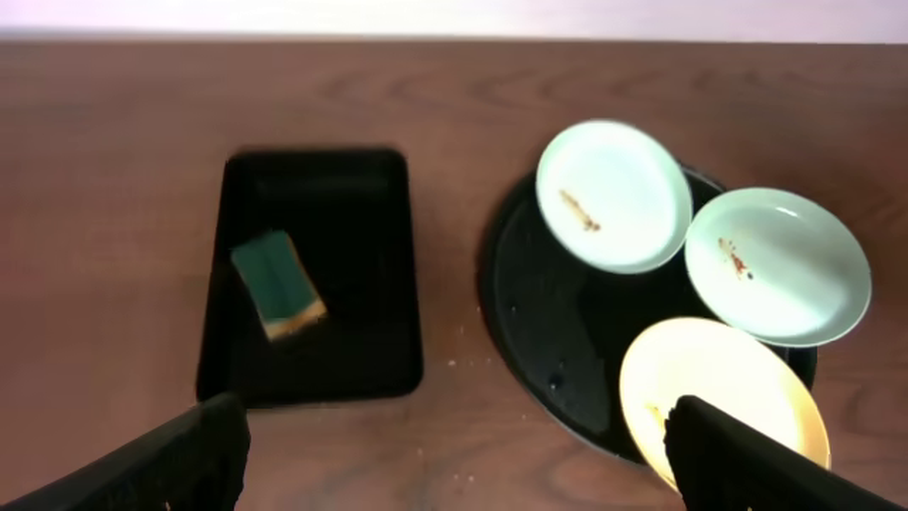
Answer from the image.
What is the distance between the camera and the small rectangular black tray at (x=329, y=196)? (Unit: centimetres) Estimated at 51.2 cm.
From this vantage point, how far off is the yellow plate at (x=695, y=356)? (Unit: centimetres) Roughly 46.4 cm from the viewpoint.
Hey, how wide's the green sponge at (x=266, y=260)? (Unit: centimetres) That'd be about 5.2 cm.
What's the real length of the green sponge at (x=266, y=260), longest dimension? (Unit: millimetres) Approximately 96 mm.
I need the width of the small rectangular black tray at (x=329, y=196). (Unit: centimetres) It measures about 19.3 cm.
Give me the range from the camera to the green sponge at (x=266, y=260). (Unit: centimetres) Its depth is about 43.8 cm.
